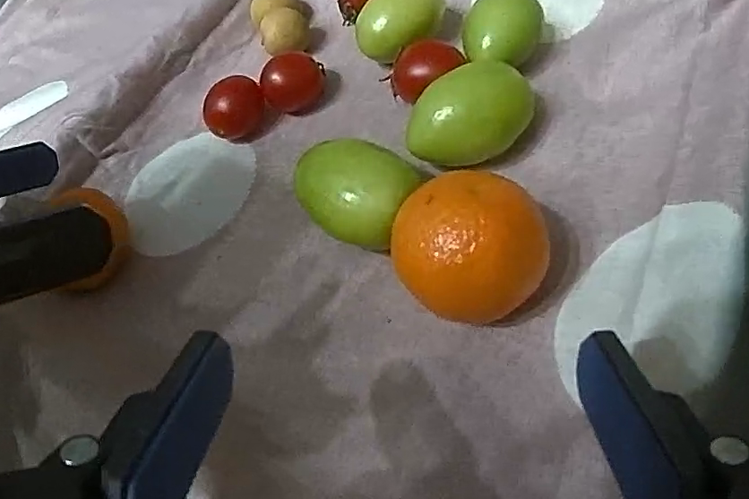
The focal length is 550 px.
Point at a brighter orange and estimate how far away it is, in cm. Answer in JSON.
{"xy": [466, 238], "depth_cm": 14.8}
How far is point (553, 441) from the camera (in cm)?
13.7
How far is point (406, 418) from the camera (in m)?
0.156
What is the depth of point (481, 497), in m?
0.131
